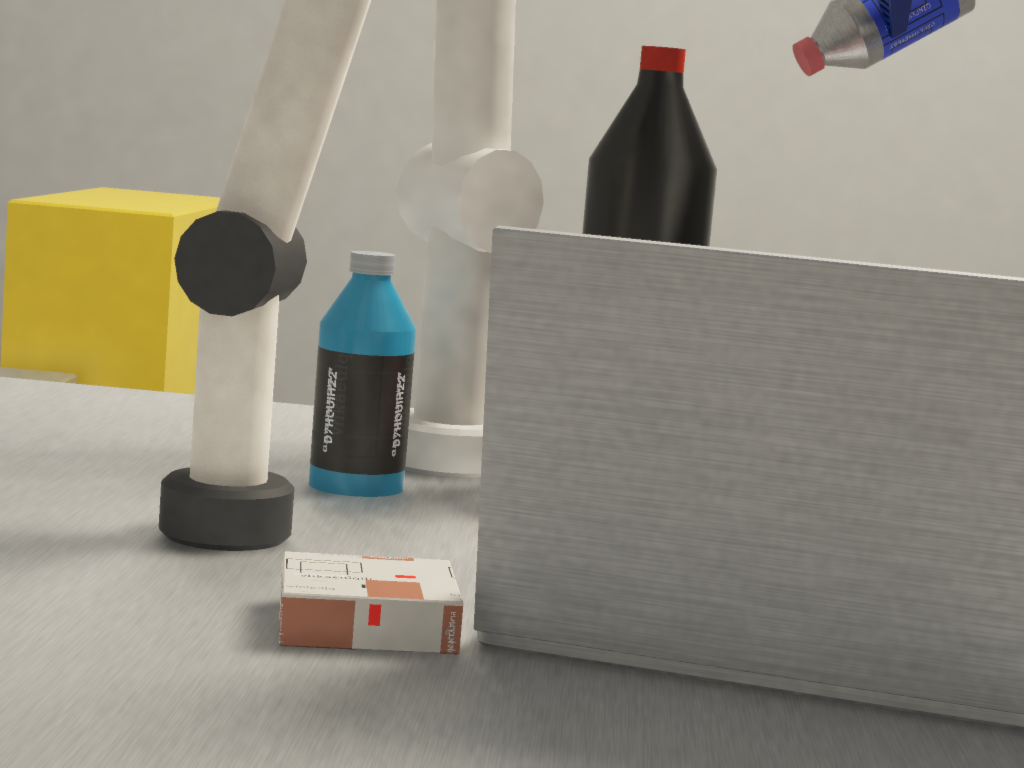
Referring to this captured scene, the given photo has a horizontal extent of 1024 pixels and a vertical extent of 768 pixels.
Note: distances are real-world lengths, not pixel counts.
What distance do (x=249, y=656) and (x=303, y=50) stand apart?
350mm

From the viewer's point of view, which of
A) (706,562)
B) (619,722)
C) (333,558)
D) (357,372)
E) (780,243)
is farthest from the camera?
(780,243)

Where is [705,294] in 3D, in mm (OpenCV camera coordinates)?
(88, -41, 850)

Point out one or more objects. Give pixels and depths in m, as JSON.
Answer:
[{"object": "box", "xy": [369, 603], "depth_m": 0.900}, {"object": "bottle", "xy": [868, 34], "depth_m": 1.530}]

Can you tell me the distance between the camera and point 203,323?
107.5 centimetres

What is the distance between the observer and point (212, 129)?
15.098 feet

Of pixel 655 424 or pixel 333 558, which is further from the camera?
pixel 333 558

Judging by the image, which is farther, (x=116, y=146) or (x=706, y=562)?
(x=116, y=146)

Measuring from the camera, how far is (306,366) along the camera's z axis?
4.665 metres

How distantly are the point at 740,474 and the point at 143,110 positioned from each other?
12.931 ft

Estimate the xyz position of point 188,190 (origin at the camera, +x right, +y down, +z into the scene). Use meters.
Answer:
(-0.797, -0.477, 4.628)

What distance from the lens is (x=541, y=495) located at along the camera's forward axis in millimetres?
896

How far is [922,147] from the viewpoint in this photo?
14.649 feet

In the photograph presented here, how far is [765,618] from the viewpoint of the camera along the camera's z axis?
882mm

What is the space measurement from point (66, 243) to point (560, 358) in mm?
1925

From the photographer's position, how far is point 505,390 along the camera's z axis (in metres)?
0.887

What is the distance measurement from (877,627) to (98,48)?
13.195ft

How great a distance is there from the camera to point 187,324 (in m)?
2.809
